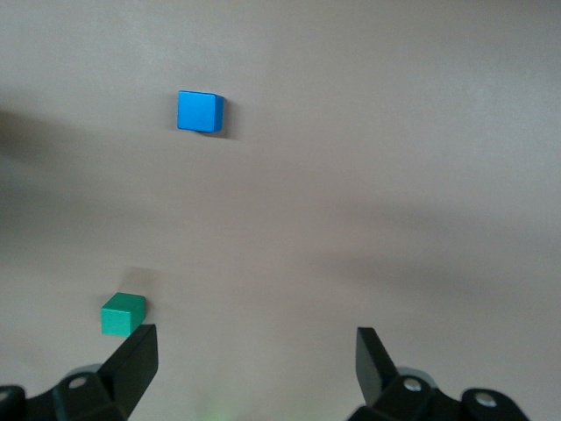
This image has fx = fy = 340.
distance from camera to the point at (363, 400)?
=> about 61.8 cm
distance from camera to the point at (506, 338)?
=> about 56.9 cm
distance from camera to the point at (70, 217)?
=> about 54.2 cm
